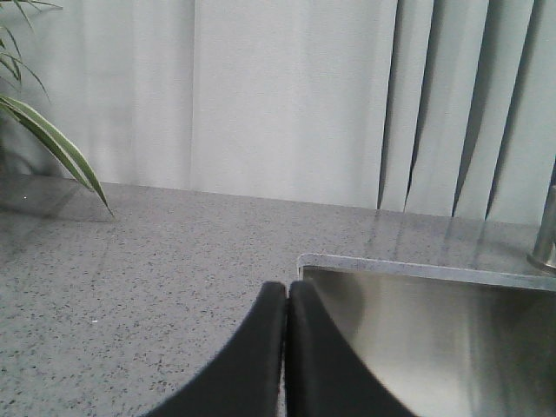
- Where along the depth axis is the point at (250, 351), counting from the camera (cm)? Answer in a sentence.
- The point at (250, 351) appears at a camera distance of 7.5cm.
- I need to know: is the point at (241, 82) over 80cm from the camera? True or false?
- false
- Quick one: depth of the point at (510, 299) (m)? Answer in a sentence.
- Seen from the camera, the point at (510, 299) lies at a depth of 0.446m.
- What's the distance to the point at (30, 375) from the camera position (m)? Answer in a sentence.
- The point at (30, 375) is at a depth of 0.261m.
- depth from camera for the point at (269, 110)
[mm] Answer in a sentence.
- In this image, the depth of the point at (269, 110) is roughly 590mm.
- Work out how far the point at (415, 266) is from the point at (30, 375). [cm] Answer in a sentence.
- The point at (415, 266) and the point at (30, 375) are 36.2cm apart.
